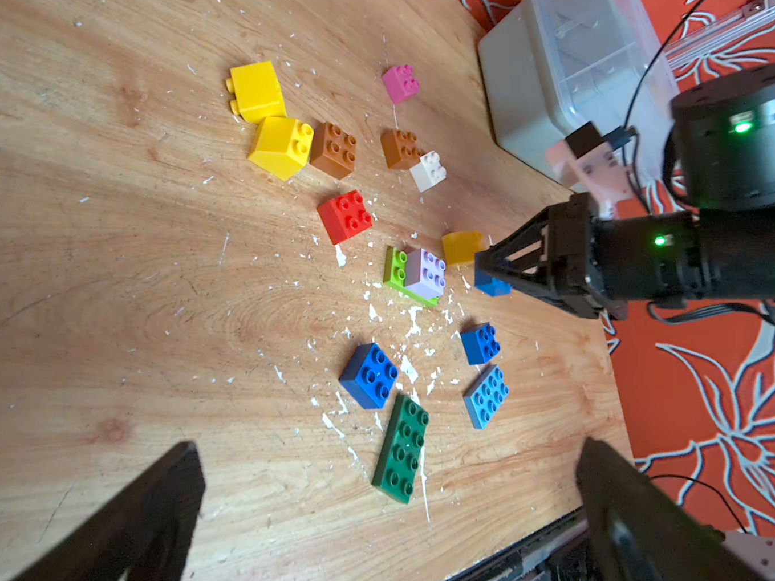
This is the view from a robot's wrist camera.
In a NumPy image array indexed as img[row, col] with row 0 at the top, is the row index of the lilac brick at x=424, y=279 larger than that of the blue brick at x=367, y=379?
no
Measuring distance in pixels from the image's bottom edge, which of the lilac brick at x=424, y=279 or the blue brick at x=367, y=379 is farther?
the lilac brick
